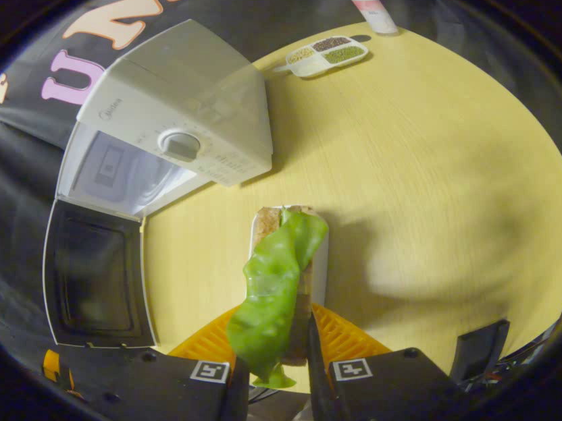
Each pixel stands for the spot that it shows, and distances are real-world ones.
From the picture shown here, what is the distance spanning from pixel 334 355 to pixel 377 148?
232 millimetres

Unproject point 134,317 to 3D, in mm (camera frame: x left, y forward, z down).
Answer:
(332, 348, 273)

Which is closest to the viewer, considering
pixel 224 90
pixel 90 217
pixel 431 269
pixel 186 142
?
pixel 431 269

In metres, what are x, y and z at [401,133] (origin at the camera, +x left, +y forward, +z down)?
(-0.141, 0.210, -0.103)

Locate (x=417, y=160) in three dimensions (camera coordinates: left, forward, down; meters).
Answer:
(-0.147, 0.194, -0.062)

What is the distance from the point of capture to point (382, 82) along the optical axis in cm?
23.8

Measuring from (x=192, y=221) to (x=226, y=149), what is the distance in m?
0.201

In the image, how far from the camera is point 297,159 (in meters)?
0.280

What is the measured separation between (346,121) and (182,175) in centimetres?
28.4

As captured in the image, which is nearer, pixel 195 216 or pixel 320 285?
pixel 320 285

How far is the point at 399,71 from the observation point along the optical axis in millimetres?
225

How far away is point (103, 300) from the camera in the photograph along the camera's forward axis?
305 millimetres

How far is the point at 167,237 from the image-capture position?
40.3 centimetres

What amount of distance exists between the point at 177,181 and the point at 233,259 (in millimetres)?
194

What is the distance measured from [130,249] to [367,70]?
2.090 feet

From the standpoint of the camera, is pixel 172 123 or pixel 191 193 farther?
pixel 191 193

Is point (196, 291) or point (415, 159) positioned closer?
point (415, 159)

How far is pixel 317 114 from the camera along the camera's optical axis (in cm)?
28.4

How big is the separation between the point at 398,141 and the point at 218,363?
0.883 feet

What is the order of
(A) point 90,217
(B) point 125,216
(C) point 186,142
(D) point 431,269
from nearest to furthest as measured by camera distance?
(D) point 431,269 → (C) point 186,142 → (A) point 90,217 → (B) point 125,216

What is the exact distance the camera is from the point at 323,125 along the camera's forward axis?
0.894 feet

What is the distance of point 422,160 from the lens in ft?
0.626

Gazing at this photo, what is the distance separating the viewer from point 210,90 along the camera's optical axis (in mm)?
193
